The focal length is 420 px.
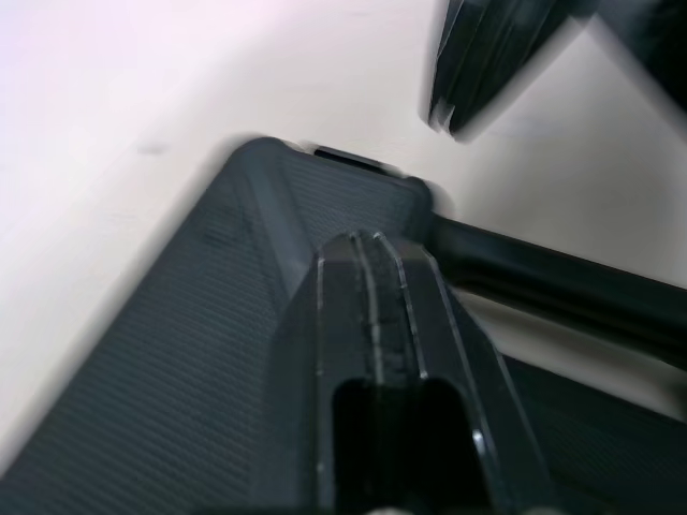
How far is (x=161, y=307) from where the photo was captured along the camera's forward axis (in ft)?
0.389

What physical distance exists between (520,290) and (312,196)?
6.4 cm

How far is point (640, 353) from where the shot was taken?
115 millimetres

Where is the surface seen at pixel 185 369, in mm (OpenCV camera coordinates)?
(-42, 30, 110)

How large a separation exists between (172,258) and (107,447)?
53 mm

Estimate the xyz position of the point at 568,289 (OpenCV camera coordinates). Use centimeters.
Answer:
(6.0, 0.9, 11.3)

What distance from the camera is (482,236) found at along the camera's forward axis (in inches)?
4.70

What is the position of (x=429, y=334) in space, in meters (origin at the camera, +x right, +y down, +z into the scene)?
(0.012, 0.011, 0.059)

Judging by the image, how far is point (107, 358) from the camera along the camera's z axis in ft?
0.383

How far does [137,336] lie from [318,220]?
0.060 m

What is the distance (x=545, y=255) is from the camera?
0.117 m

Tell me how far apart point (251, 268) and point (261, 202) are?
0.85 inches

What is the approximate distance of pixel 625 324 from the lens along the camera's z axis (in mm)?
111

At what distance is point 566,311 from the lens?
0.116 m

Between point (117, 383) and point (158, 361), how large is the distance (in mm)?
13

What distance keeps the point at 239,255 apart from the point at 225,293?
0.039 ft

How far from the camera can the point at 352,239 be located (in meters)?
0.086

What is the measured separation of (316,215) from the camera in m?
0.120
